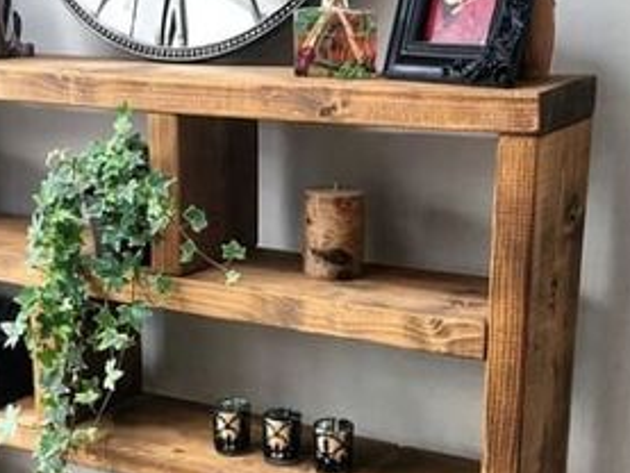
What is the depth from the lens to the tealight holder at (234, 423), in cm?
154.6
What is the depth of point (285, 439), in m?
1.518
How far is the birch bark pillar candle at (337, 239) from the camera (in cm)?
143.3
